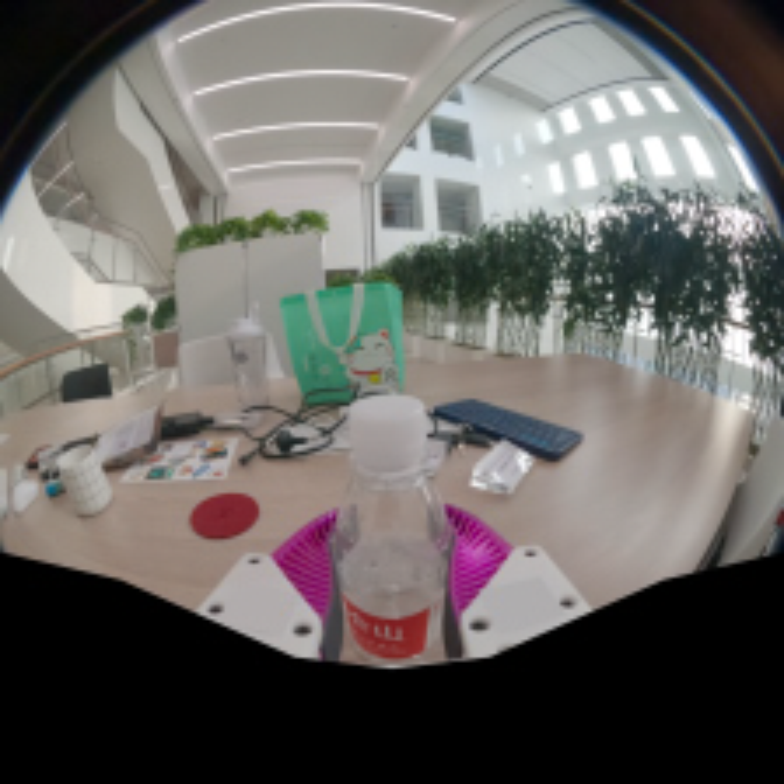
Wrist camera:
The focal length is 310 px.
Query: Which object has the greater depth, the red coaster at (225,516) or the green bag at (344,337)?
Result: green bag
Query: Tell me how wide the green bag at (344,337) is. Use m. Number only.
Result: 0.240
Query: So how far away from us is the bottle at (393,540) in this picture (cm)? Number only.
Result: 9.6
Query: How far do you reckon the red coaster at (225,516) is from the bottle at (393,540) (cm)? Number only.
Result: 28.2
